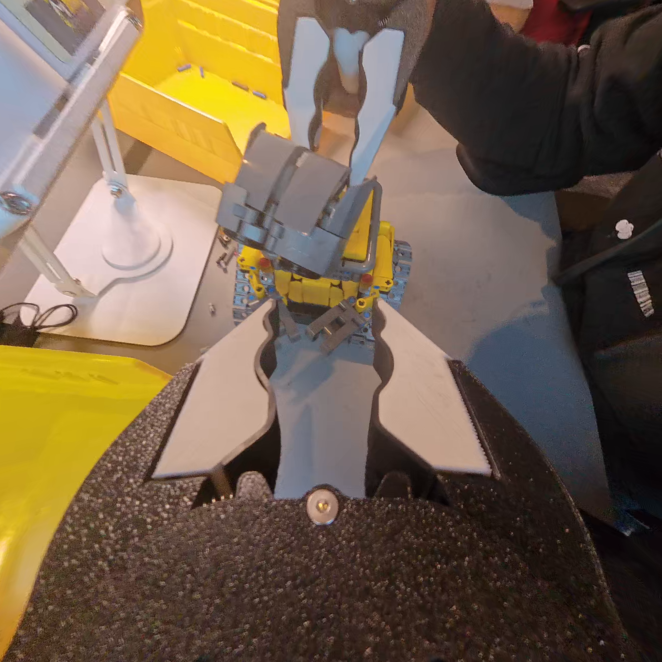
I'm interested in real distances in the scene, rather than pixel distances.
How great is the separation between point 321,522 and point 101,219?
0.433m

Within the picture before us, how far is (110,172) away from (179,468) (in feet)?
1.301

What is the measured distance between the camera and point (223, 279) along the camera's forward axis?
0.324 metres

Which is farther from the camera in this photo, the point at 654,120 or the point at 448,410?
the point at 654,120

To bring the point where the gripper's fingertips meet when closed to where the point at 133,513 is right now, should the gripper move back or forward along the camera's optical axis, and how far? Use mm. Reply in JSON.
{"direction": "back", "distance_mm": 98}

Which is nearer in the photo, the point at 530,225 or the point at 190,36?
the point at 530,225

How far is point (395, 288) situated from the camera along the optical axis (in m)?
0.254

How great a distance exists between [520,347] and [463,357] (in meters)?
0.070

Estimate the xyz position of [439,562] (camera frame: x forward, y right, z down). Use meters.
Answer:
(0.045, 0.018, 0.038)

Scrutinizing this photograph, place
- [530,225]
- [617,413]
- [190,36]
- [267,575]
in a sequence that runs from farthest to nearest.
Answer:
1. [190,36]
2. [530,225]
3. [617,413]
4. [267,575]

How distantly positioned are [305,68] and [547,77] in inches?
11.41

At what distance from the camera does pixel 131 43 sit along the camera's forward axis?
212 mm

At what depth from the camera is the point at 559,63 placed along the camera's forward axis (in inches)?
11.66

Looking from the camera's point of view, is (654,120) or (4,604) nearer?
(4,604)

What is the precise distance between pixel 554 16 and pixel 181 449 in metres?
1.225

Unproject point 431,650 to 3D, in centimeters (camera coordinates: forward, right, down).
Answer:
(3.7, 1.4, 4.3)

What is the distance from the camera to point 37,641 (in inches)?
1.59

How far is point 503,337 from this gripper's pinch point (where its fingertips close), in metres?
0.258

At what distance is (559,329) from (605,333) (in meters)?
0.048

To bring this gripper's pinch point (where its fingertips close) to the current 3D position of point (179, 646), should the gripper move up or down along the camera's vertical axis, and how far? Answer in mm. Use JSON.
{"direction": "down", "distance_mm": 57}

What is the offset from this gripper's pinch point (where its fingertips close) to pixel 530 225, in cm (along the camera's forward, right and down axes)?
(23.2, 27.6, -13.1)

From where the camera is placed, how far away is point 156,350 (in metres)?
0.287

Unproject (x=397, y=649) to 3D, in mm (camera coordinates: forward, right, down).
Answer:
(37, 9, 43)

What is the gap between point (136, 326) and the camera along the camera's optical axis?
11.53 inches

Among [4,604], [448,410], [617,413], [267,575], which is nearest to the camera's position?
[267,575]

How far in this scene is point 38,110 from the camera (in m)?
0.161

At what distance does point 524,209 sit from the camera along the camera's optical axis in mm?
394
